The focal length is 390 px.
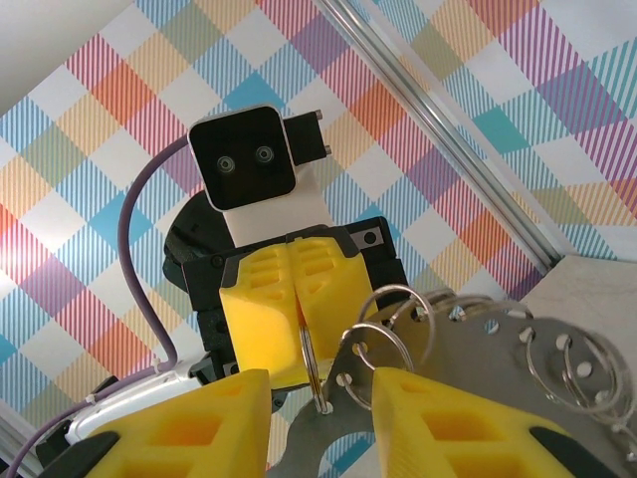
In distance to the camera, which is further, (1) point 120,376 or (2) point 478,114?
(1) point 120,376

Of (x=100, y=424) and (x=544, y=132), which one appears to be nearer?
(x=100, y=424)

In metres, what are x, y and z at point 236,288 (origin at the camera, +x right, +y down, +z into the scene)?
(-0.026, 0.016, 0.131)

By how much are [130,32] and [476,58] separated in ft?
2.03

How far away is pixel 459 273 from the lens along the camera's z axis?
2.718 feet

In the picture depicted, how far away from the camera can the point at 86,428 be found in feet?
1.14

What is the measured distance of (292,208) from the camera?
0.618ft

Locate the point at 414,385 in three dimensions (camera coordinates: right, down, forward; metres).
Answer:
(0.021, 0.030, 0.080)

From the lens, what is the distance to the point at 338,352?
0.11 metres

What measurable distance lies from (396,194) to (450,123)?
6.85 inches

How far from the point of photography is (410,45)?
695 millimetres

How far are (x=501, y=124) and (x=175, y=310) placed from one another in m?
0.69

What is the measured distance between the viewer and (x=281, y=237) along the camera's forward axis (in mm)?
187

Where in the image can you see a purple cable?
(127, 259)

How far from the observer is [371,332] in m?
0.12

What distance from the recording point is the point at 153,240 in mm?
757

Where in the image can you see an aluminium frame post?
[439, 129]

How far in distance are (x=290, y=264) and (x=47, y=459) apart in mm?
355

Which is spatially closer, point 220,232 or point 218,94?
point 220,232
